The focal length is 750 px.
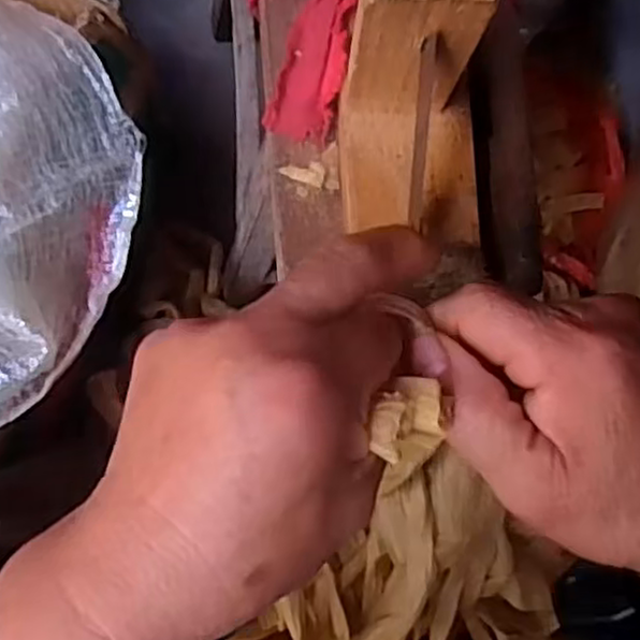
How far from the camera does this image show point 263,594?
20.3 cm

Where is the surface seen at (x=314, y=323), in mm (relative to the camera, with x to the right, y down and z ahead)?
(-1, 1, 204)

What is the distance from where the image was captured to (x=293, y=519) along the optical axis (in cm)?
19.7

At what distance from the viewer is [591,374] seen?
0.210 m

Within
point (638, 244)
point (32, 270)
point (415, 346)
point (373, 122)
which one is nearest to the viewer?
point (415, 346)

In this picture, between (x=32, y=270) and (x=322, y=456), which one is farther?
(x=32, y=270)

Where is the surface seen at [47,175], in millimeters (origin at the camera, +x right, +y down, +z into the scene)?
(-147, -79, 412)

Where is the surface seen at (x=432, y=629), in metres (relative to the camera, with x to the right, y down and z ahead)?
(0.085, 0.231, 0.569)

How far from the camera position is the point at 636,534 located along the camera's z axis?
22.3 cm

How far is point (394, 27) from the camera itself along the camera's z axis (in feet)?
0.834

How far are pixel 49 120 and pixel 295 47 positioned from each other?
6.11 inches

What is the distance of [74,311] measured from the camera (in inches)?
16.83

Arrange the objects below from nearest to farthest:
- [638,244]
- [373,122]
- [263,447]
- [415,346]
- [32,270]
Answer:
[263,447] < [415,346] < [373,122] < [32,270] < [638,244]

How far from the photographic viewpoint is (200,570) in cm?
19.2

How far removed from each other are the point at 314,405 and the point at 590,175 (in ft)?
1.791

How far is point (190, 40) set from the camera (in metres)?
0.657

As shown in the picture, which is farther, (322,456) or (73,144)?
(73,144)

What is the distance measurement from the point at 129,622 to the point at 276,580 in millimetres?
38

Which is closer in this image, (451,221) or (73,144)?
(451,221)

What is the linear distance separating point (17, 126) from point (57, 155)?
2.4 centimetres

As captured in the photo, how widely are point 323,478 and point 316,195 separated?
0.183 metres

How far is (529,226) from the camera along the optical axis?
14.10 inches

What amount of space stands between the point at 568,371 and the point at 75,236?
29.5 cm
